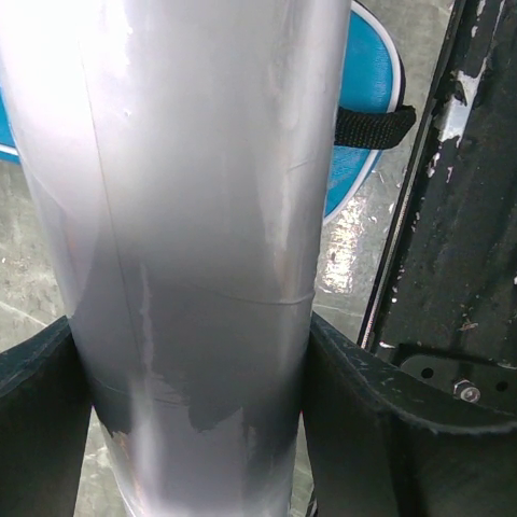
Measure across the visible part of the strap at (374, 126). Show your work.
True size ≈ 1.4 cm
Edge pixels: (374, 114), (376, 149)
Size in the image = √((376 − 374)² + (149 − 114)²) = 35 px
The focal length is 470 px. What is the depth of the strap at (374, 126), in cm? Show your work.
Distance from the camera = focal length × true size ÷ size in the image = 470 × 1.4 ÷ 35 = 18.8 cm
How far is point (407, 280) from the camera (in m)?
0.233
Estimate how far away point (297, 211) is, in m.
0.079
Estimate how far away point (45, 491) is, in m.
0.098
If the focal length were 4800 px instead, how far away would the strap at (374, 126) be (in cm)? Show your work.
Distance from the camera = focal length × true size ÷ size in the image = 4800 × 1.4 ÷ 35 = 192.0 cm
